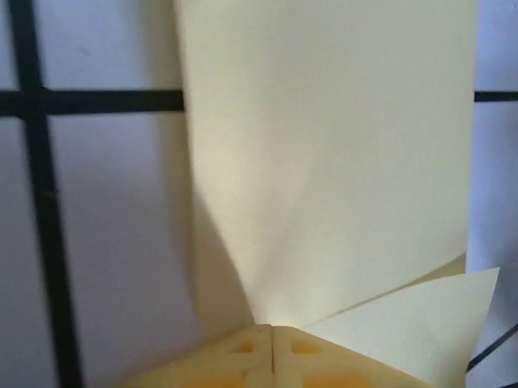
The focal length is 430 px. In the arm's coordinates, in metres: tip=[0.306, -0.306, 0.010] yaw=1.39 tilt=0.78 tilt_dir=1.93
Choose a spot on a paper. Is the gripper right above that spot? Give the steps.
Paper: at (329, 39)
Spot straight below the gripper: (260, 344)
Offset right in the image ≈ 0.019 m
Offset up in the image ≈ 0.069 m
Image right, in the arm's axes = (cos(yaw), sin(yaw)) = (cos(1.39), sin(1.39)) = (0.180, 0.984)
Image up, in the arm's axes = (-sin(yaw), cos(yaw)) = (-0.984, 0.180)
Move = offset right × image right + offset up × image up = 0.019 × (0.180, 0.984) + 0.069 × (-0.984, 0.180) = (-0.064, 0.031) m
Goal = tip + move = (0.306, -0.306) + (-0.064, 0.031) = (0.242, -0.275) m
Length of the move = √((-0.064)² + 0.031²) = 0.071 m
Lined up (within 0.02 m)? 0.071 ≥ 0.02, so no
